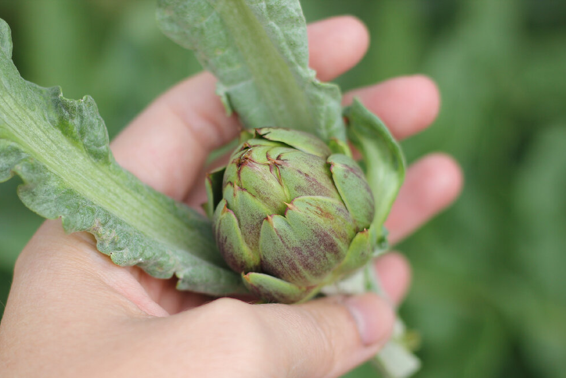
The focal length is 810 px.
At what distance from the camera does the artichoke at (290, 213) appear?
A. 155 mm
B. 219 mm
B.
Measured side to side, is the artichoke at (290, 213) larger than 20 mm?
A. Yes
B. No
A.
